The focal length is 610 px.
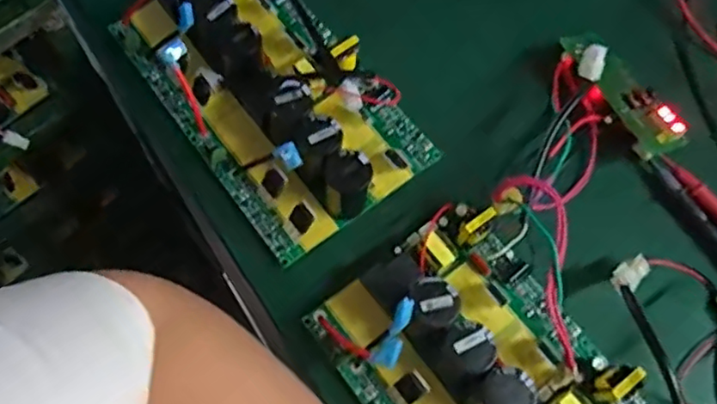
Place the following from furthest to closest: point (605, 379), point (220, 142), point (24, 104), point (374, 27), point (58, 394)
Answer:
1. point (374, 27)
2. point (24, 104)
3. point (220, 142)
4. point (605, 379)
5. point (58, 394)

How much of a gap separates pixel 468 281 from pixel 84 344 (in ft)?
0.801

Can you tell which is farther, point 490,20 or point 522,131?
point 490,20

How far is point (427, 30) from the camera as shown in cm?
68.9

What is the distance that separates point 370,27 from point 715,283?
41.0cm

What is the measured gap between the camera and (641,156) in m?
0.450

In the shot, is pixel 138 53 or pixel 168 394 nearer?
pixel 168 394

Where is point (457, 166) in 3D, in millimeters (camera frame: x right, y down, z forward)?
(71, -26, 447)

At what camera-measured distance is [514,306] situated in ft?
1.332

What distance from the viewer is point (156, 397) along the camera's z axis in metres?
0.283

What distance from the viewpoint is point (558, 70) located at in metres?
0.464

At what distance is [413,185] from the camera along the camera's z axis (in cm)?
43.9

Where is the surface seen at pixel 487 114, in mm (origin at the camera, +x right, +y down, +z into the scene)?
(95, -65, 462)

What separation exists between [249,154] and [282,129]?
0.146 feet

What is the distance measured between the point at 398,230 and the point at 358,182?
0.061 metres

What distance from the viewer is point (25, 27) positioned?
43.9 cm

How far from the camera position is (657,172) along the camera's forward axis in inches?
17.37

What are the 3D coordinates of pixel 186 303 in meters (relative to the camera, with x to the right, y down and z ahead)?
(-0.091, 0.054, 0.314)

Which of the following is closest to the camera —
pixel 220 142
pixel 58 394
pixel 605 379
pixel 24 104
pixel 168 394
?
pixel 58 394

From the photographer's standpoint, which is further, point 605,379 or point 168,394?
point 605,379

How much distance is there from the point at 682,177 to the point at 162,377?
36.2cm

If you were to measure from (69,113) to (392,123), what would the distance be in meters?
0.320

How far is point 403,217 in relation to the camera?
432 mm
